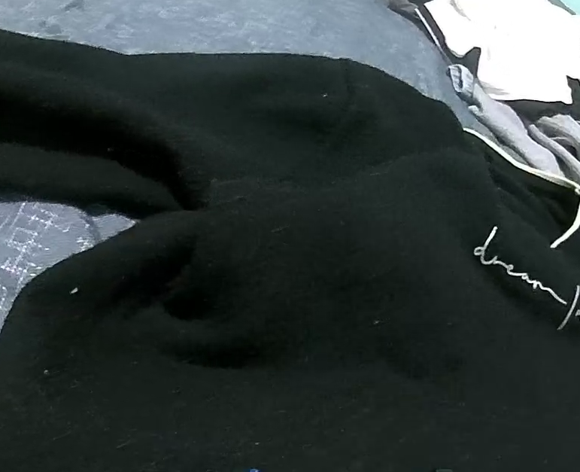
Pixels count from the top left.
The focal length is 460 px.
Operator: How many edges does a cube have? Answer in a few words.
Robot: Twelve edges.
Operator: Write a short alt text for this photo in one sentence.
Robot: A black garment with white script lettering lies spread out near a pile of other clothes.
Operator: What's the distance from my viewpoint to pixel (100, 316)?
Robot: Roughly 15.8 cm
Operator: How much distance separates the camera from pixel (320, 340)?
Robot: Roughly 17.7 cm
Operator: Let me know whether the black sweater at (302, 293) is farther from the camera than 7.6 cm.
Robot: Yep
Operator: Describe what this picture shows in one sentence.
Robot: A dark long-sleeved top with white cursive writing lies on a bluish-grey patterned surface, with white and grey fabric items at the upper right.
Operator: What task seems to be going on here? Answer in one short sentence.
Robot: Clothes seem to be getting sorted or folded on a flat surface.
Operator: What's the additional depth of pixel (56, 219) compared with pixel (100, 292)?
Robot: Roughly 2.4 cm
